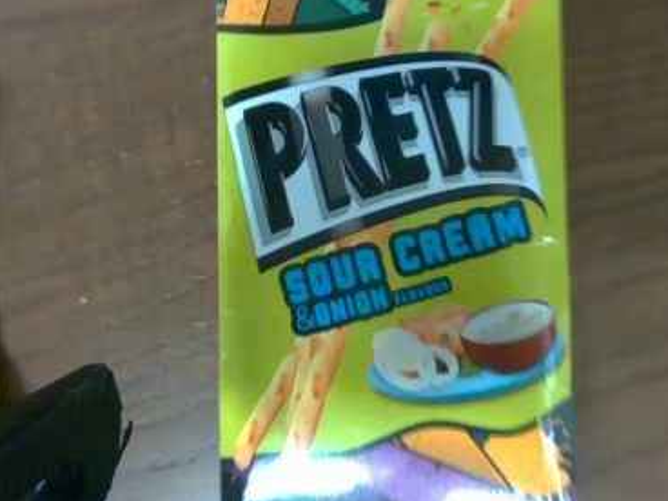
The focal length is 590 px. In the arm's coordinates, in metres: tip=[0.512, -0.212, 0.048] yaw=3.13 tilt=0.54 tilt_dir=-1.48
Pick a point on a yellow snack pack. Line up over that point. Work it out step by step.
Yellow snack pack: at (392, 213)
Where the gripper would land: (404, 378)
Gap right in the image ≈ -0.002 m
Gap up in the image ≈ 0.033 m
Image right, in the arm's axes = (cos(yaw), sin(yaw)) = (cos(3.13), sin(3.13)) = (-1.000, 0.012)
Image up, in the arm's axes = (-sin(yaw), cos(yaw)) = (-0.012, -1.000)
Move = gap right * image right + gap up * image up = -0.002 * (-1.000, 0.012) + 0.033 * (-0.012, -1.000) = (0.002, -0.033) m
Goal = tip + move = (0.512, -0.212) + (0.002, -0.033) = (0.514, -0.245) m
Distance to move = sqrt(0.002^2 + (-0.033)^2) = 0.033 m
Lined up to begin with (within 0.02 m)? 0.033 >= 0.02, so no
